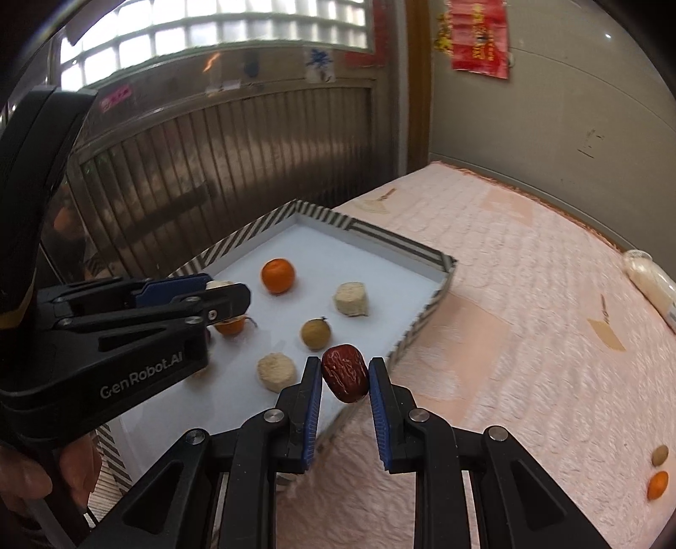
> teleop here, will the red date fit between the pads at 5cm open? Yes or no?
Yes.
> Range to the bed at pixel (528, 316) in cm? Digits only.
21.4
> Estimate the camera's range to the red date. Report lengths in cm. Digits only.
11.2
